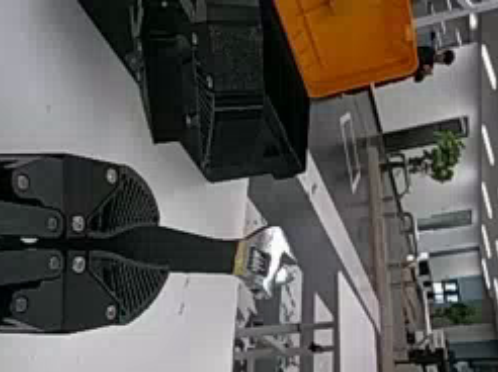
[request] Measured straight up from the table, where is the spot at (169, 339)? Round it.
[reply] Roughly 0.00 metres
